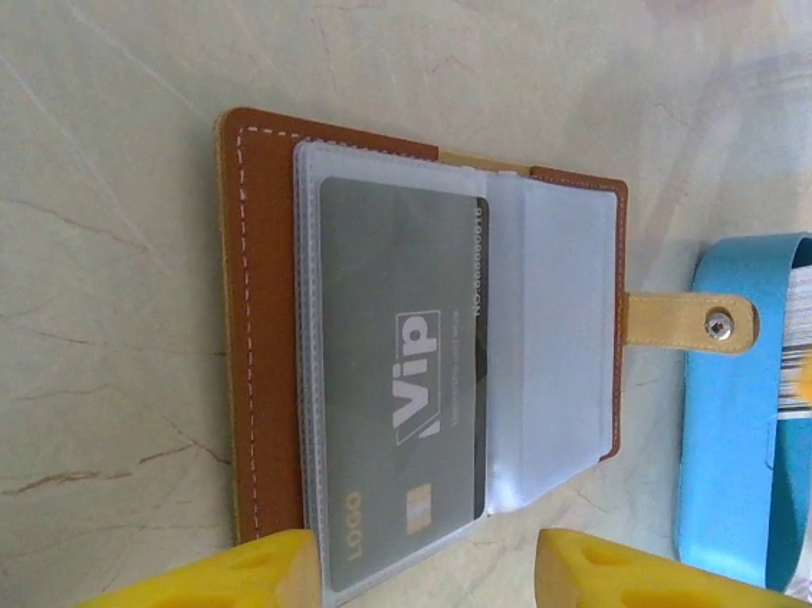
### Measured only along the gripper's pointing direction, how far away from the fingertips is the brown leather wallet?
0.037 m

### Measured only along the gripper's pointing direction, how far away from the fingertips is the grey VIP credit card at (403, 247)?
0.053 m

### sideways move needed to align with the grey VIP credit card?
left: 0.005 m

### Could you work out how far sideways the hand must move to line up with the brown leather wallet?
left: 0.030 m

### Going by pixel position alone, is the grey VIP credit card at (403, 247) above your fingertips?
yes

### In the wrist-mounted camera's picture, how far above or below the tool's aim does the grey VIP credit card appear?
up: 0.037 m

